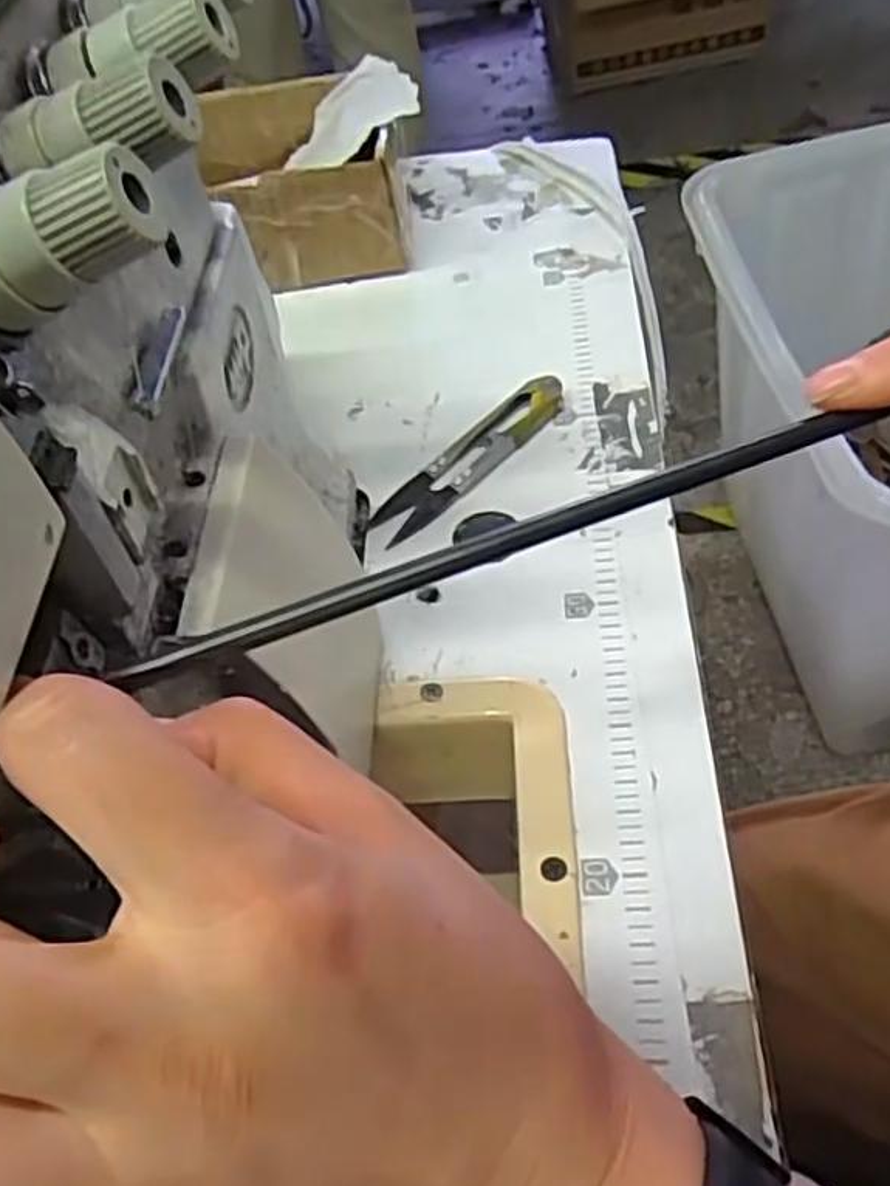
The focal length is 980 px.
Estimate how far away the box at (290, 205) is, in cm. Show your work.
Edges: (303, 78), (303, 289)
Actual size ~ 10.7 cm
Size in the image = 289 - 78 = 211 px
Distance = focal length * actual size / size in the image = 980 * 10.7 / 211 = 49.7 cm
